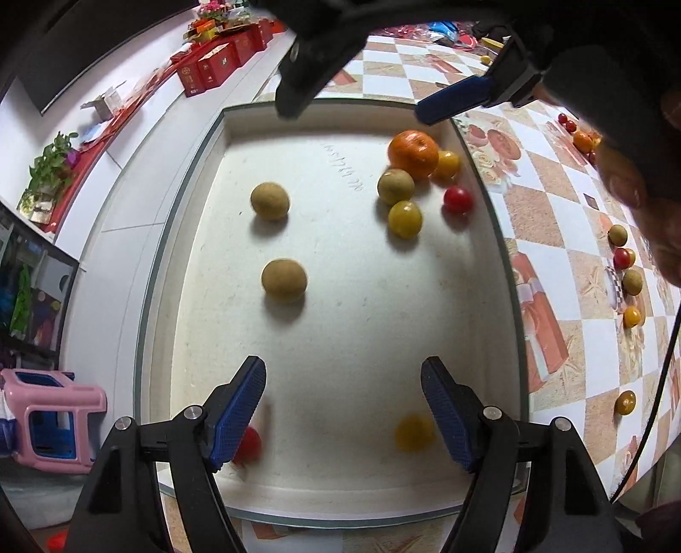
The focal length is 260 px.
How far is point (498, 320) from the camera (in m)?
0.138
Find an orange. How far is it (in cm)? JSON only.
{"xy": [412, 150], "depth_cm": 16.2}
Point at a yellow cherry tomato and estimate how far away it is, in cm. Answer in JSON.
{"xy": [405, 219], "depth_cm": 15.5}
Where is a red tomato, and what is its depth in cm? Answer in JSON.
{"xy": [457, 198], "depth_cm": 16.7}
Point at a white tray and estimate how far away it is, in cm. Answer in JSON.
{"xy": [386, 302], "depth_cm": 15.4}
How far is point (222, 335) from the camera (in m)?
0.145
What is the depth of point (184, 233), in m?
0.157
